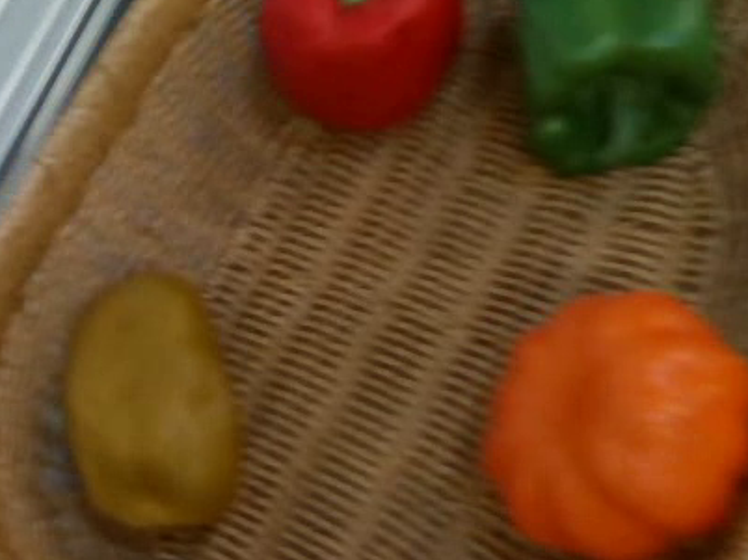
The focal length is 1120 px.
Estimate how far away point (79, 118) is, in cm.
39.5
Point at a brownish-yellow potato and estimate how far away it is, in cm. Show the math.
Pixel: (151, 410)
Opposite edges: (124, 282), (173, 526)
Size in the image = sqrt((173 - 124)^2 + (526 - 282)^2) = 249 px
Physical size ≈ 8.7 cm
Depth = focal length * physical size / size in the image = 1120 * 8.7 / 249 = 39.1 cm
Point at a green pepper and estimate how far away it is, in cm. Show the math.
Pixel: (622, 60)
Opposite edges: (525, 80), (717, 80)
Size in the image = 717 - 525 = 192 px
Physical size ≈ 6.5 cm
Depth = focal length * physical size / size in the image = 1120 * 6.5 / 192 = 37.9 cm
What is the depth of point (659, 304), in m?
0.33
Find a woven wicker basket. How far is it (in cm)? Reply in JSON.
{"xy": [374, 270], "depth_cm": 42.8}
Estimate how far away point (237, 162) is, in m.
0.45
